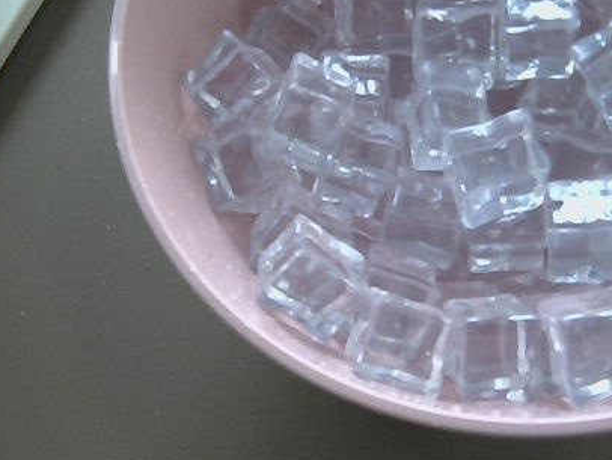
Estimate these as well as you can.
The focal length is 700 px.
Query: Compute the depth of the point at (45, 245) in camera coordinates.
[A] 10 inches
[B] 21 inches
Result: A
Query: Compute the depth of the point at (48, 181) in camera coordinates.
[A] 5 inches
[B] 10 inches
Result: B
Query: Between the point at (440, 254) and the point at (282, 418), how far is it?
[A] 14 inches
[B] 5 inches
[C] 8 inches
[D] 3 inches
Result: D
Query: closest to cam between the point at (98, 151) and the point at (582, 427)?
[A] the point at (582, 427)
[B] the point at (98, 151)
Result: A
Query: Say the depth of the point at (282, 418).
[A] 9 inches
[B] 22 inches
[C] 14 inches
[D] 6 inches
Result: A
